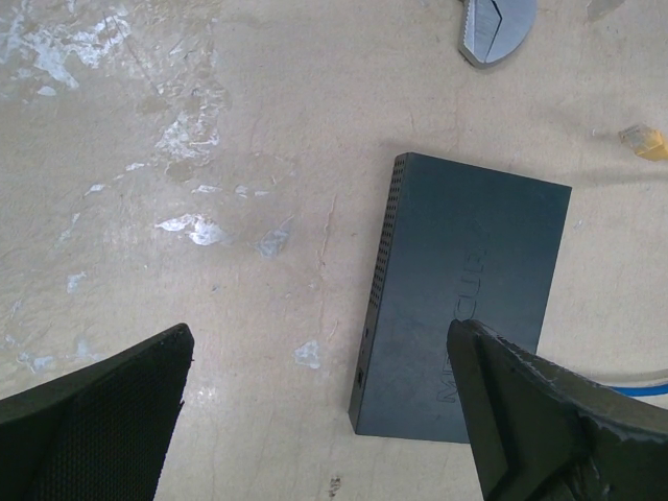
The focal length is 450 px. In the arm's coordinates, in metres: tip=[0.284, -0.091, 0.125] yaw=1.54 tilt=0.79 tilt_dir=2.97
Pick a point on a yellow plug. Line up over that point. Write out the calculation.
Yellow plug: at (642, 138)
Going straight down, the gripper lands at: (307, 283)
Offset right in the image ≈ 0.214 m
Offset up in the image ≈ 0.092 m
Image right, in the arm's axes = (cos(yaw), sin(yaw)) = (cos(1.54), sin(1.54)) = (0.031, 1.000)
Image up, in the arm's axes = (-sin(yaw), cos(yaw)) = (-1.000, 0.031)
Move = offset right · image right + offset up · image up = 0.214 · (0.031, 1.000) + 0.092 · (-1.000, 0.031) = (-0.085, 0.217) m
New position = tip + move = (0.284, -0.091) + (-0.085, 0.217) = (0.199, 0.126) m
Distance to move = √((-0.085)² + 0.217²) = 0.233 m
Lined up before moving (within 0.02 m)? 0.233 ≥ 0.02, so no
